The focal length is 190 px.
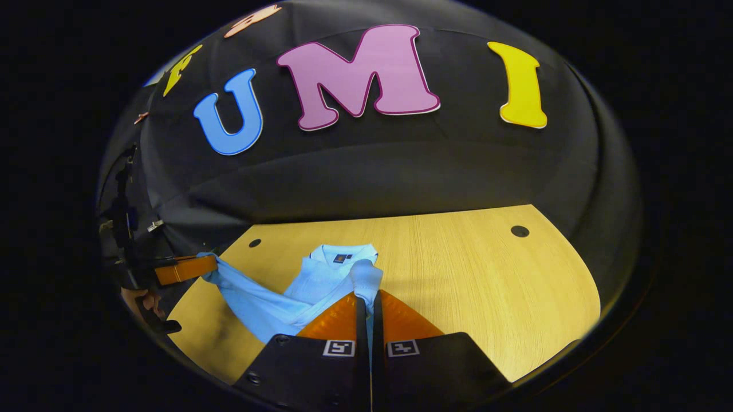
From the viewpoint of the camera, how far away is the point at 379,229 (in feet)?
1.746

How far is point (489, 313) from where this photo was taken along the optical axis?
209mm

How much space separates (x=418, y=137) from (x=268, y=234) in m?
0.584

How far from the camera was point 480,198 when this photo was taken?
477 mm

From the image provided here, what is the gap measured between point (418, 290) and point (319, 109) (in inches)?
19.25

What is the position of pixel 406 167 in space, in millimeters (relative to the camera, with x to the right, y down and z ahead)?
(99, -125, 446)

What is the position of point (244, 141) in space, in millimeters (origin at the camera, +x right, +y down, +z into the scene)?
(-361, -232, 417)

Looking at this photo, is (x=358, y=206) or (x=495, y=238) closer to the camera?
(x=495, y=238)

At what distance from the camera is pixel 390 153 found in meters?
0.424

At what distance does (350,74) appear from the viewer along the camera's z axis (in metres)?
0.297

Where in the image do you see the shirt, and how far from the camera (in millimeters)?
(320, 281), 345 millimeters

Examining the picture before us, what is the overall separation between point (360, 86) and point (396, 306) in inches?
17.22

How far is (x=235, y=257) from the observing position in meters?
0.485

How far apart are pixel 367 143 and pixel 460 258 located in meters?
0.367

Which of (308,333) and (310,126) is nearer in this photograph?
(308,333)

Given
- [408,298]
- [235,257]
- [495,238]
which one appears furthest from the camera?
[235,257]

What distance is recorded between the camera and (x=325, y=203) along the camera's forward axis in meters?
0.553

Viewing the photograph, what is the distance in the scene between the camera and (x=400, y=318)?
0.300ft
